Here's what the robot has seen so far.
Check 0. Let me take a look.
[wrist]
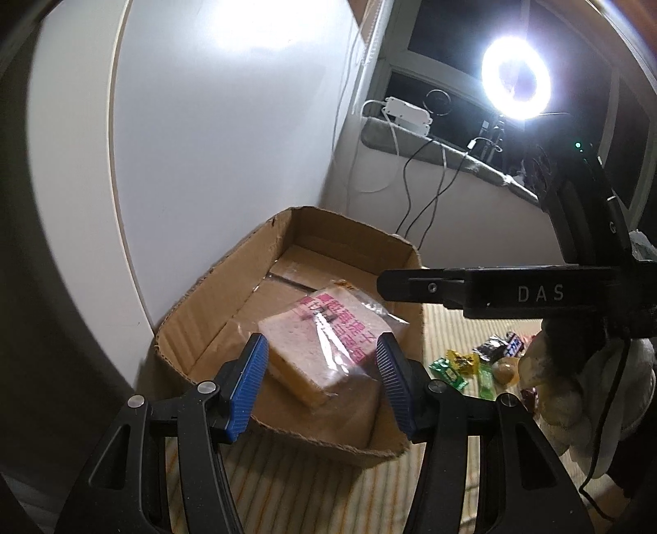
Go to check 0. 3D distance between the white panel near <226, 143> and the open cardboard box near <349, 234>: 20.6 centimetres
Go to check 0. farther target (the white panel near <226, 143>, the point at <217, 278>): the point at <217, 278>
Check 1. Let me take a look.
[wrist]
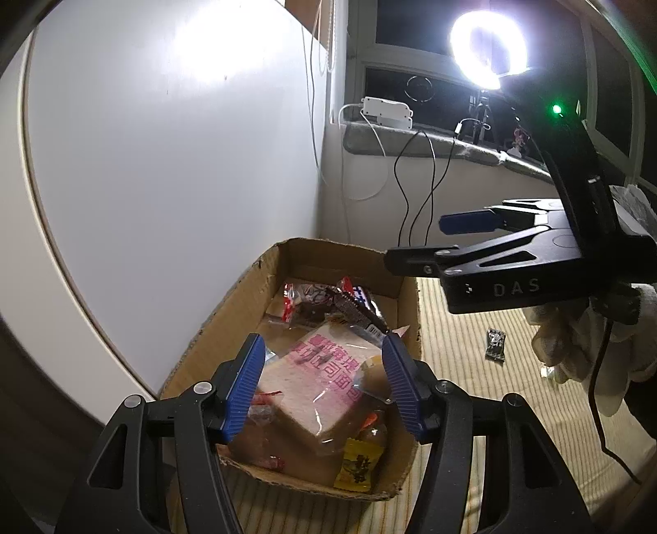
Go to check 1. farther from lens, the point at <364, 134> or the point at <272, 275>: the point at <364, 134>
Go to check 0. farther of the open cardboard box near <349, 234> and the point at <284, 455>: the open cardboard box near <349, 234>
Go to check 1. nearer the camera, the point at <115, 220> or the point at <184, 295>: the point at <115, 220>
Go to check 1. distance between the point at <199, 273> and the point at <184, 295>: 2.4 centimetres
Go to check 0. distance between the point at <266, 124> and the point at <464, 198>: 58.5 centimetres
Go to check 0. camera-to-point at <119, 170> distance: 7.5 centimetres
